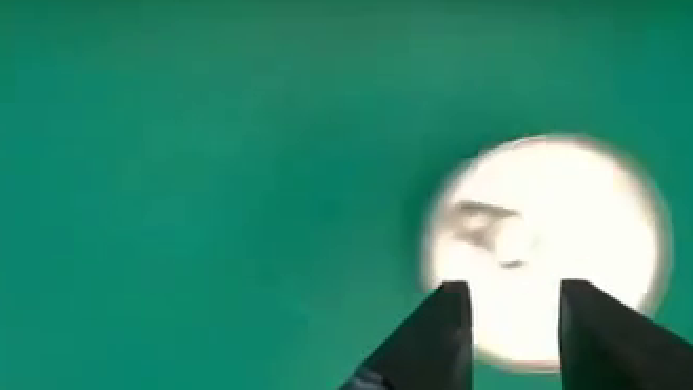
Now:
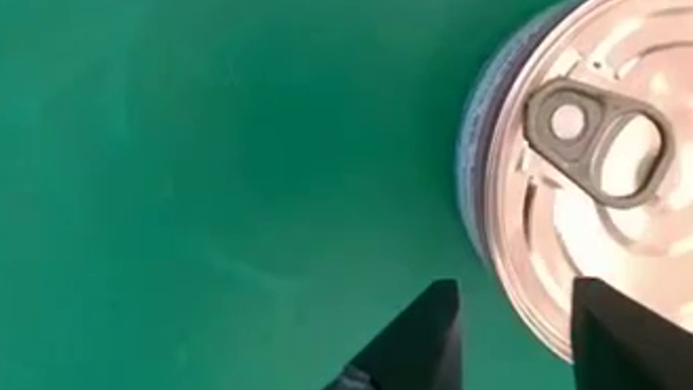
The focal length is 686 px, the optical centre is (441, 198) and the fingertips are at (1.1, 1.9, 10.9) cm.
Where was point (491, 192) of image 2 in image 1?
[432, 258]
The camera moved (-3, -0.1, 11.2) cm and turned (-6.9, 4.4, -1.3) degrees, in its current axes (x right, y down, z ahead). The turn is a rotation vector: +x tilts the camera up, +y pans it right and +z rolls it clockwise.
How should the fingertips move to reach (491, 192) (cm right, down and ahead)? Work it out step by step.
Match in image 1: (432, 258)
Lens distortion: small
Without the rotation = (432, 258) rotated by (6.9, -4.4, 1.3) degrees = (379, 174)
Shift in x = 379 - 491 = -112 px
Pixels from centre = 379 - 441 = -62 px
Depth = (focal length * move right - pixels from centre * move ahead) / shift = (686 * (-3) - (-62) * 11.2) / (-112) = (-2058 - (-694.4)) / (-112) = -1363.6 / (-112) = 12.2 cm
Right of the camera = (x - centre x) * depth / focal length = (491 - 441) * 12.2 / 686 = 0.9 cm
Down from the camera = (y - centre y) * depth / focal length = (192 - 198) * 12.2 / 686 = -0.1 cm
From the fingertips = (right, down, depth) - fingertips = (0.9, -0.1, 12.2) - (1.1, 1.9, 10.9) = (-0.2, -2.0, 1.3) cm
Between the fingers? no
